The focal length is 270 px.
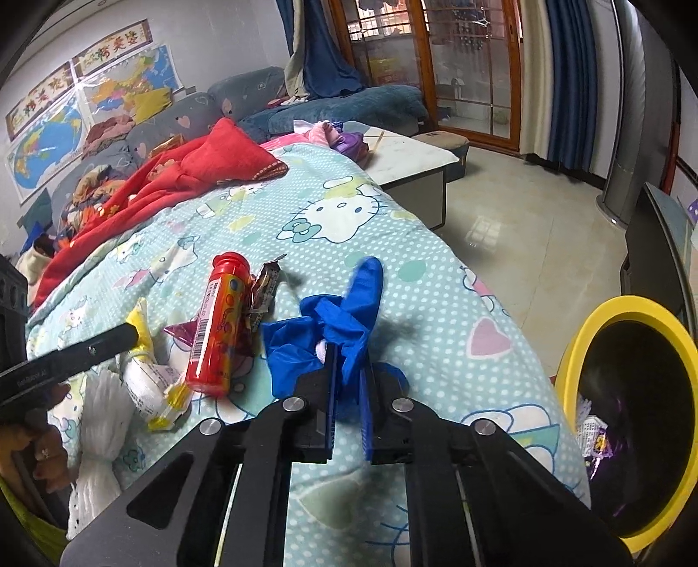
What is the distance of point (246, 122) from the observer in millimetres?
1928

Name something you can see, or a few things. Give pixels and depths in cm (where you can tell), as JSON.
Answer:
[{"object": "low table", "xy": [414, 165], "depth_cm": 64.9}, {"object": "crumpled blue glove", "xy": [331, 322], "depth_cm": 11.5}, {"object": "red blanket", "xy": [183, 174], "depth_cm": 38.1}, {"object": "yellow bin", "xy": [580, 349]}]

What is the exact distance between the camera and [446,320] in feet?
0.497

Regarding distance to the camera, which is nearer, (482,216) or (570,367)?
(570,367)

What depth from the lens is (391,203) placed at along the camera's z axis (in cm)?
26.1

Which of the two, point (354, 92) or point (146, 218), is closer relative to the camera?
point (146, 218)

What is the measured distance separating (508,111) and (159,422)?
2.386 meters

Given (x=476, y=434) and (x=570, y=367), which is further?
(x=570, y=367)

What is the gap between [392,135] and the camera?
2.758 feet

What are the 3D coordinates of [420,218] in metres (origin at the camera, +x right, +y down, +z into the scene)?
(0.228, -0.209, 0.789)

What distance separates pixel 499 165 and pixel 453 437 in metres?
1.914

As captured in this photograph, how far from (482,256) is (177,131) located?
2.561 metres

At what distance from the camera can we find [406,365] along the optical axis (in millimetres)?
134

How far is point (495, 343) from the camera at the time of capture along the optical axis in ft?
0.443

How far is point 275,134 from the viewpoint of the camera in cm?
177.6

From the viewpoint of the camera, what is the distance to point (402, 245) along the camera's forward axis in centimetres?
20.3

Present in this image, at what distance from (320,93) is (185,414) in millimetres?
2403

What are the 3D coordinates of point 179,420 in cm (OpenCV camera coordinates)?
(-11.0, 8.8, 13.3)
